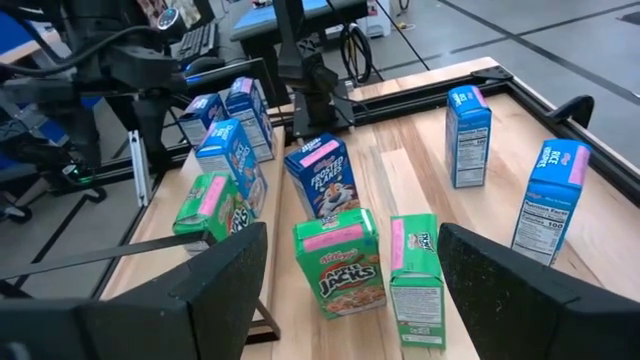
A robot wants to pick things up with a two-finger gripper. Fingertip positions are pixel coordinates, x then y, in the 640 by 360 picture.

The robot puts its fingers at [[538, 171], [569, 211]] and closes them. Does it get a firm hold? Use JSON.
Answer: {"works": false, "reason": "too_narrow"}

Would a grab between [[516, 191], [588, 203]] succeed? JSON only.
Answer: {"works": true}

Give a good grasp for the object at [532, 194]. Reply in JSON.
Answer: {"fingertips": [[519, 178], [593, 194]]}

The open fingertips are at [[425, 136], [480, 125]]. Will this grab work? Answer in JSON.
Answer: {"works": false, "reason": "finger_hits_object"}

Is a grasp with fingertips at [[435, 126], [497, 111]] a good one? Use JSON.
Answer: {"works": true}

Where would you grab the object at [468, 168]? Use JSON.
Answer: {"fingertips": [[437, 126], [495, 112]]}

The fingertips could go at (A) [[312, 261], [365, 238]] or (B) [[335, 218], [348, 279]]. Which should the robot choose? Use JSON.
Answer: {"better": "B", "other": "too_narrow"}

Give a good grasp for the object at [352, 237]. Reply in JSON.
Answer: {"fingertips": [[294, 264], [381, 232]]}

